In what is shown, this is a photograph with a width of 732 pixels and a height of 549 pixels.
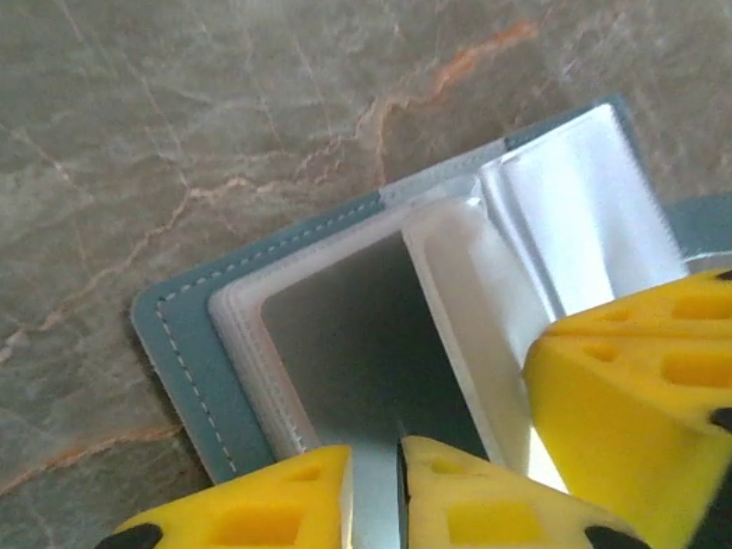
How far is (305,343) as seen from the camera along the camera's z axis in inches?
4.22

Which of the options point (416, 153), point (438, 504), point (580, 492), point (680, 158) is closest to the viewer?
point (438, 504)

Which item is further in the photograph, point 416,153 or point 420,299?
point 416,153

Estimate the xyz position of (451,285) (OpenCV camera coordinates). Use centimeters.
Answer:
(1.9, 0.2, 12.3)

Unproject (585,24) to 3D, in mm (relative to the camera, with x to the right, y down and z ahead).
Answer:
(78, -89, 192)

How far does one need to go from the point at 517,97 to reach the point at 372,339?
0.315 feet

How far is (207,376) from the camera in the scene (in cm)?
10.2

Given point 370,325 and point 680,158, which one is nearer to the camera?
point 370,325

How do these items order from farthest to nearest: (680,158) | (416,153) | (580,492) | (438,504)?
(680,158) > (416,153) > (580,492) > (438,504)

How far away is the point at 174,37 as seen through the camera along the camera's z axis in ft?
0.358

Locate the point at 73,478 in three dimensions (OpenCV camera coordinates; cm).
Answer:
(-4.7, 3.3, 8.9)

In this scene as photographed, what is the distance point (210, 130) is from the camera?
0.110m

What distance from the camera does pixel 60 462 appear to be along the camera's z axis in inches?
3.48

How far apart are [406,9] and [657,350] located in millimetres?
107

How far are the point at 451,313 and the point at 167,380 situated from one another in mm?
60

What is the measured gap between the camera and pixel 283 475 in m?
0.079

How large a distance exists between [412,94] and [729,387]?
9.7 centimetres

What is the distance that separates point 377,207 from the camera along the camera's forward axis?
0.417ft

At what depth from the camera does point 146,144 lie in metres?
0.103

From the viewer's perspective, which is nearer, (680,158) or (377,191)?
(377,191)

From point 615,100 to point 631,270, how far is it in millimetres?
68

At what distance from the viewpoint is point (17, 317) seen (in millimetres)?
88

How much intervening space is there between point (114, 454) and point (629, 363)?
86mm
